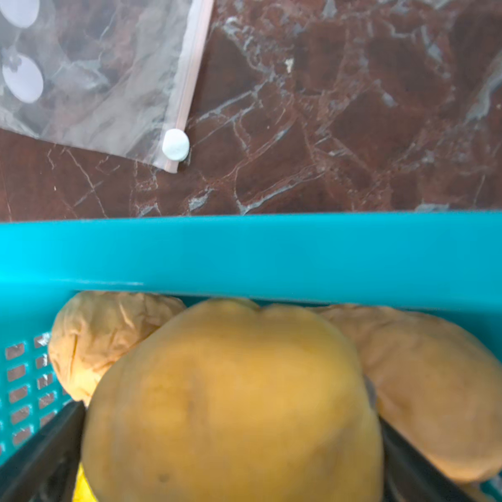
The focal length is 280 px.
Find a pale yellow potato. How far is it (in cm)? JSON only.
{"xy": [229, 412], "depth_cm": 6.5}
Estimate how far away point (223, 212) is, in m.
0.164
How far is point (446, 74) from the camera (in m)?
0.130
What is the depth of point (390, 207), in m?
0.142
